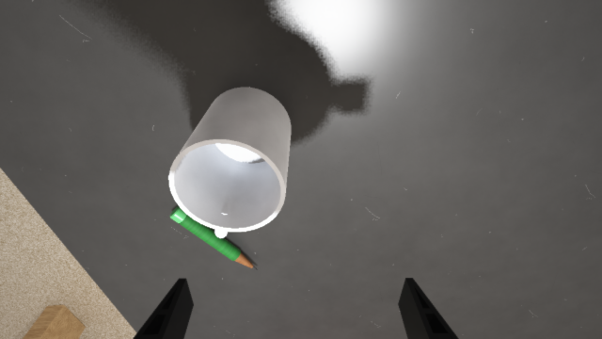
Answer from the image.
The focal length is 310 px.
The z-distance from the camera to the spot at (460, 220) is 0.339 meters.
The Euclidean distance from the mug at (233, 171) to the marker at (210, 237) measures 0.103 meters.
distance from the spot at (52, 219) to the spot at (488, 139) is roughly 0.463 meters
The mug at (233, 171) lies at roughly 0.279 meters from the camera.
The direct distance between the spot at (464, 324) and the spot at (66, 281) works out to 2.086 meters.
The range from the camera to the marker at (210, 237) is 0.340 meters.
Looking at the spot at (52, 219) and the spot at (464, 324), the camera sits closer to the spot at (52, 219).
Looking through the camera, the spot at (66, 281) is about 1.759 meters away.
